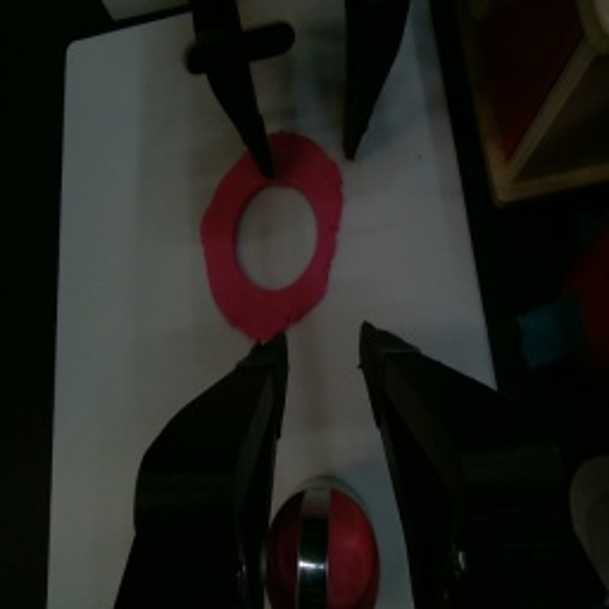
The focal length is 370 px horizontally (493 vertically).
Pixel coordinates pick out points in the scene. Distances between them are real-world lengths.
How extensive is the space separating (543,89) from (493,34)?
0.06 m

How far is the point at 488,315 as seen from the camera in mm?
207

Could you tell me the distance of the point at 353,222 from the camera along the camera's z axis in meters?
0.23

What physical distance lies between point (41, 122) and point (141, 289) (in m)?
0.14

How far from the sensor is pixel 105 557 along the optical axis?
211mm

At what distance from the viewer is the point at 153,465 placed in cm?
7.2

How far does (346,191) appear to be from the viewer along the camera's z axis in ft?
0.77

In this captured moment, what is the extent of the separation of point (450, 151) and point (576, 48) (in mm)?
79

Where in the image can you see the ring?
(227, 239)

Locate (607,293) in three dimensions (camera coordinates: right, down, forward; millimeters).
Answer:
(139, -4, 168)

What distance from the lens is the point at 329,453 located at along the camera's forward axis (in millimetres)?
205

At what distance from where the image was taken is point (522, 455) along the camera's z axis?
7.1 centimetres

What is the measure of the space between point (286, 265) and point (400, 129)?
98 mm

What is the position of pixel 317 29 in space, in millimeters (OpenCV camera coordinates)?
(11, -146, 261)

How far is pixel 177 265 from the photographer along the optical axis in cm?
24.0
